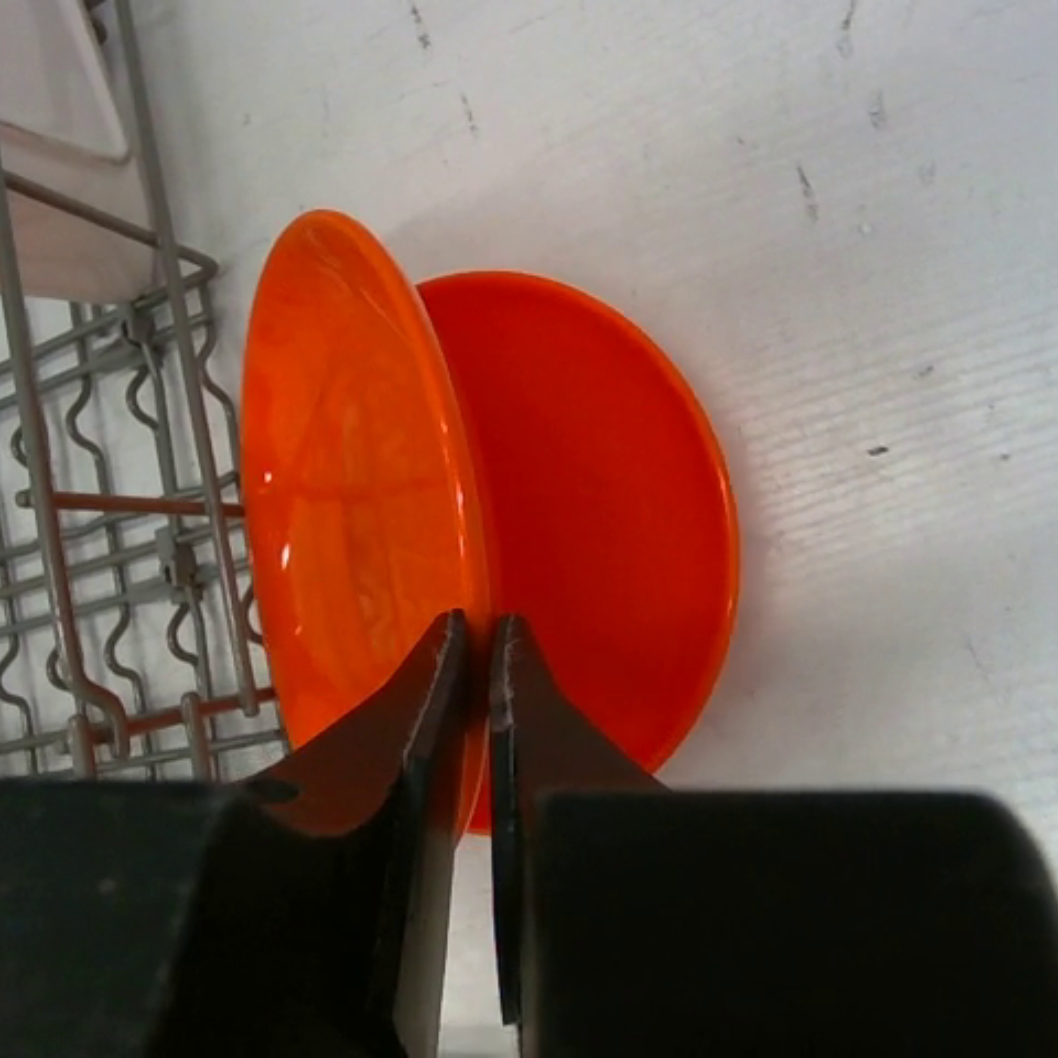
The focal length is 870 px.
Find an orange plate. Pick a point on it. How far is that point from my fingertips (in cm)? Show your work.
Where the fingertips would meet: at (482, 638), depth: about 14.9 cm
Orange plate: at (602, 479), depth: about 23.0 cm
Forward = object depth - fingertip depth = 23.0 - 14.9 = 8.1 cm
Right of the fingertips: about 2.9 cm
Down from the fingertips: about -3.3 cm
Total distance = sqrt(forward^2 + right^2 + down^2) = sqrt(8.1^2 + 2.9^2 + (-3.3)^2) = 9.2 cm
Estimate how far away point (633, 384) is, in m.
0.225
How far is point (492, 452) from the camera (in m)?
0.238
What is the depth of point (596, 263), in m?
0.242
